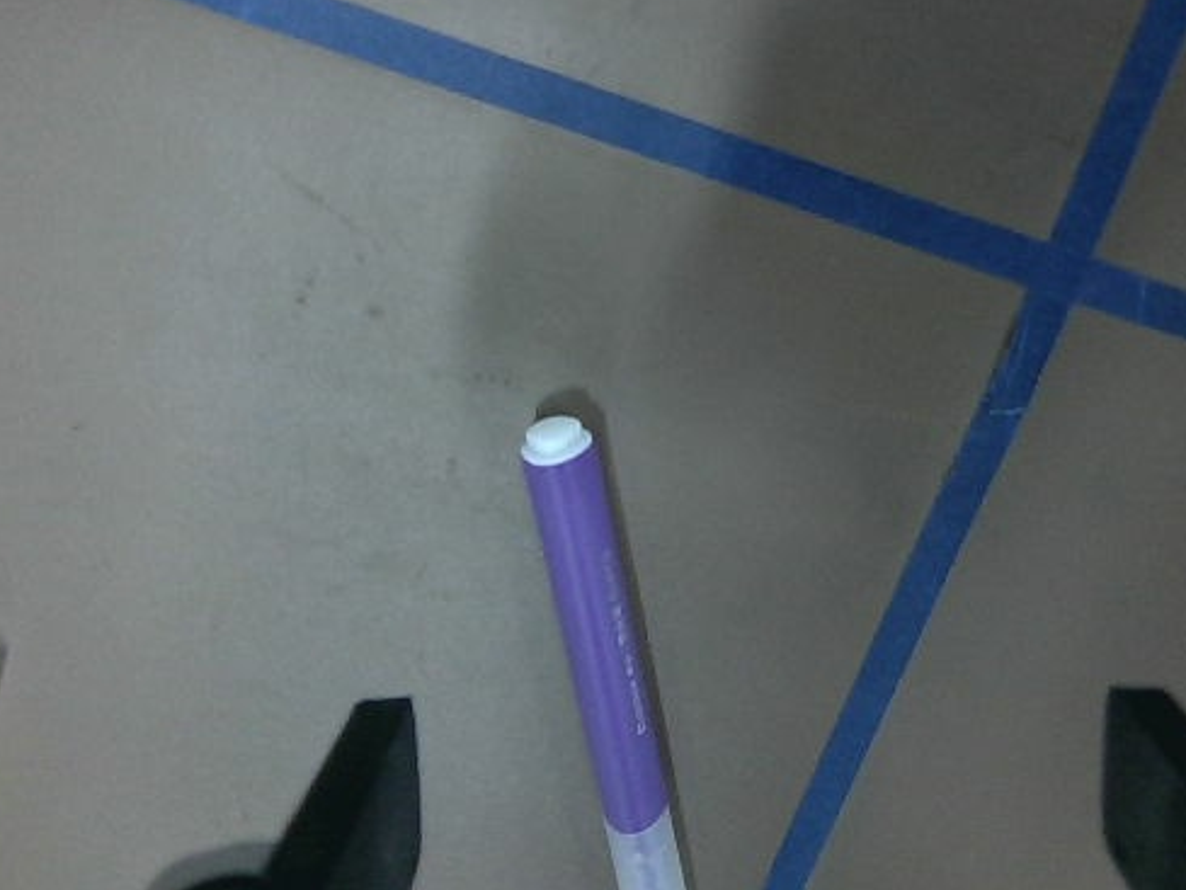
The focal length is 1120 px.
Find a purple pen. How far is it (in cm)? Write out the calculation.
Pixel: (559, 454)
Edges: (570, 664), (641, 648)
Size in pixels = √((641 - 570)² + (664 - 648)²) = 73 px
Actual size ≈ 1.6 cm
Depth = focal length · actual size / size in pixels = 1120 · 1.6 / 73 = 24.5 cm
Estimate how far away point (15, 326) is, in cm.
23.2
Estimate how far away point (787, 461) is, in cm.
24.4
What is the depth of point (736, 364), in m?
0.24
